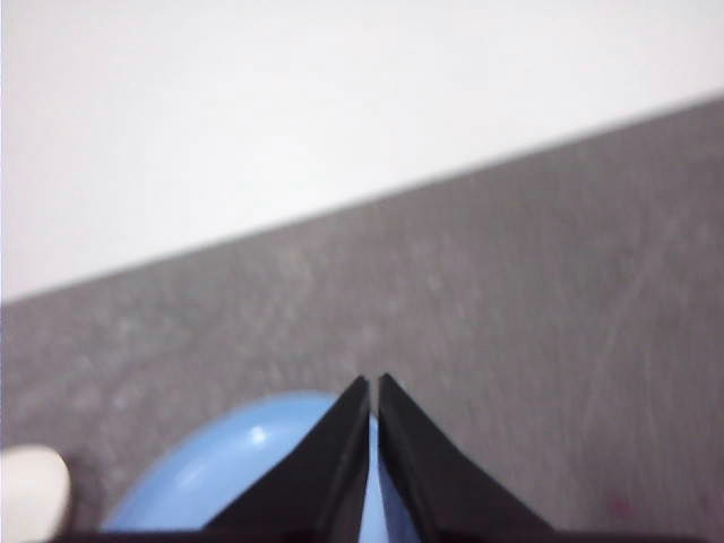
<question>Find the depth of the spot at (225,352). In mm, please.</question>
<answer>507 mm</answer>
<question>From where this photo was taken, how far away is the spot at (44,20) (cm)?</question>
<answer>63.9 cm</answer>
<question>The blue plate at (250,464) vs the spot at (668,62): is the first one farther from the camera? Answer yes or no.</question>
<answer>No</answer>
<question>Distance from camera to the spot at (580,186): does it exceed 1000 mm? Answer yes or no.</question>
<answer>No</answer>
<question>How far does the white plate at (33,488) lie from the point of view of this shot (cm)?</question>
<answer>40.2 cm</answer>
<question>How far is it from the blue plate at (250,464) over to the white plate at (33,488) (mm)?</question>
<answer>194 mm</answer>
